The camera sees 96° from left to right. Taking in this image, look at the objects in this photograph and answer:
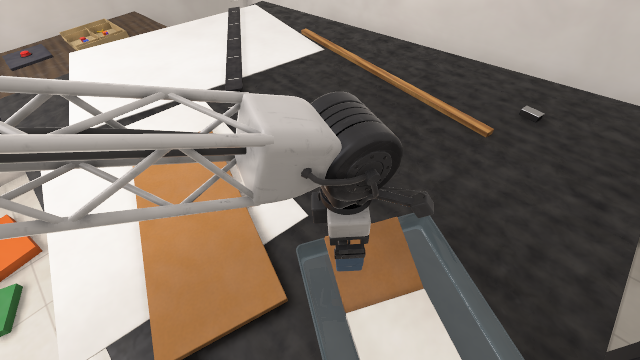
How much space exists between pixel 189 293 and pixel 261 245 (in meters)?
0.149

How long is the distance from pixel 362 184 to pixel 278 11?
1511mm

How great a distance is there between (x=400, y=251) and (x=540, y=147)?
50.5cm

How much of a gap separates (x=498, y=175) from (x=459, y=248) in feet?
0.766

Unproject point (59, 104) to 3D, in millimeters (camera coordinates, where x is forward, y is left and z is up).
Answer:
(1014, 919, 266)

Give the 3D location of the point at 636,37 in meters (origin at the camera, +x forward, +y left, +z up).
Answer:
(1.013, -1.116, 0.503)

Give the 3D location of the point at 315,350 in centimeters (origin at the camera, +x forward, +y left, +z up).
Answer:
(45.5, 0.7, -27.0)

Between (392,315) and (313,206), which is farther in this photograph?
(392,315)

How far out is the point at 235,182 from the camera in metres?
0.238

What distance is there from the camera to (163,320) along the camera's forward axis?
48.4 centimetres

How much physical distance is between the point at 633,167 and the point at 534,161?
0.674 ft

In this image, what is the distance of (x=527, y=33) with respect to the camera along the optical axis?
1.221 metres

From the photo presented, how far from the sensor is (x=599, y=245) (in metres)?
0.538

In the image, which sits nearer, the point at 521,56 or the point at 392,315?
the point at 392,315

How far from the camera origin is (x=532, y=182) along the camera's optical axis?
0.647m

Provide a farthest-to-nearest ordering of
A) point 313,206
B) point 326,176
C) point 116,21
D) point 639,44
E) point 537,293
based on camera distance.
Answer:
point 116,21 > point 639,44 > point 537,293 > point 313,206 > point 326,176

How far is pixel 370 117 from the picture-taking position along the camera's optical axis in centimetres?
28.7

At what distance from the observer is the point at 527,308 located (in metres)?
0.475

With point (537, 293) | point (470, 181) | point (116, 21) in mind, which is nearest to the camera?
point (537, 293)

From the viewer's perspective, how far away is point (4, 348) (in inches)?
46.62

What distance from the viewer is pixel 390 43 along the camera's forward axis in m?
1.161

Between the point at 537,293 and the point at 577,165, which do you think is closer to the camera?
the point at 537,293

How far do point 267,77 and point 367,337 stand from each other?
900 millimetres
